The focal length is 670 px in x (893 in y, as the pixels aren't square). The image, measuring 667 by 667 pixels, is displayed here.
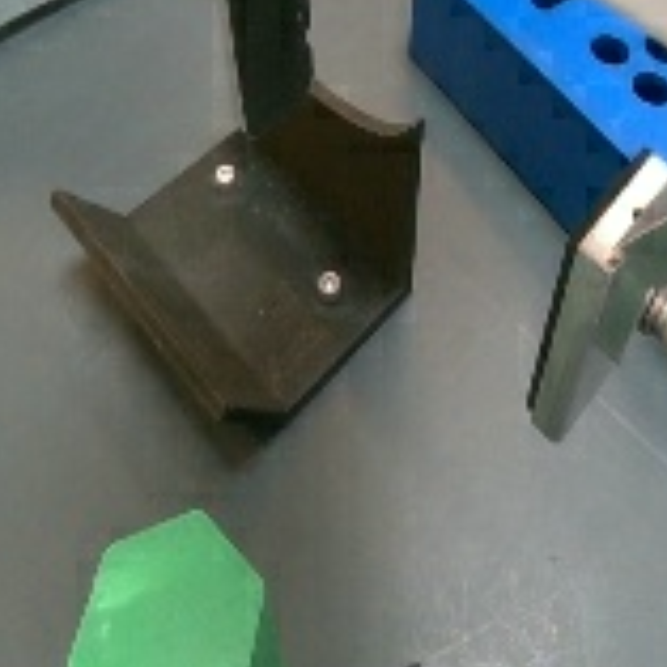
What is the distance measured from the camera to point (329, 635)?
23.4 centimetres

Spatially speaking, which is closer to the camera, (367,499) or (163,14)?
(367,499)

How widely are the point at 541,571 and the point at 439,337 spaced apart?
0.089 metres

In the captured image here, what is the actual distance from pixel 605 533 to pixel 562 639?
38 millimetres

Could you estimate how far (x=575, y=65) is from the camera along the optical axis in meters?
0.302

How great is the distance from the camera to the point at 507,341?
0.292m

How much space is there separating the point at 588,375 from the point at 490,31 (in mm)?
233

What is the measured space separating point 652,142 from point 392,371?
0.437ft

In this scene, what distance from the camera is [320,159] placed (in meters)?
0.303

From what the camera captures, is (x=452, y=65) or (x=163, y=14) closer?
(x=452, y=65)

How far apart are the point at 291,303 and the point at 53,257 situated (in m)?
0.120

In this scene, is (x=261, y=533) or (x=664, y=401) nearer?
(x=261, y=533)

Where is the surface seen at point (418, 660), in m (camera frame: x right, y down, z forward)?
(0.030, 0.086, 0.228)

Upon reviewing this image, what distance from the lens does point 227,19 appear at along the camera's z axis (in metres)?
0.156

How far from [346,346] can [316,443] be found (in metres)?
0.035

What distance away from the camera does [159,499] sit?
0.262m

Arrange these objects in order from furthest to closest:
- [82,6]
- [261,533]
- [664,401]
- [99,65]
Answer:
[82,6]
[99,65]
[664,401]
[261,533]

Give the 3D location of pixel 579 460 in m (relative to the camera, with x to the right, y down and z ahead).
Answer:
(0.100, 0.039, 0.262)

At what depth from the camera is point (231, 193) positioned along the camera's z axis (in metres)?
0.331

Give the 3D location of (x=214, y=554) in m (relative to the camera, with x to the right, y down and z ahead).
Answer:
(-0.025, 0.036, 0.144)

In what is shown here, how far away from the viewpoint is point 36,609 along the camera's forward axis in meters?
0.243

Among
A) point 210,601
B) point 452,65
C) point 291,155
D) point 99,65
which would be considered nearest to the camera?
point 210,601

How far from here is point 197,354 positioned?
0.255 metres
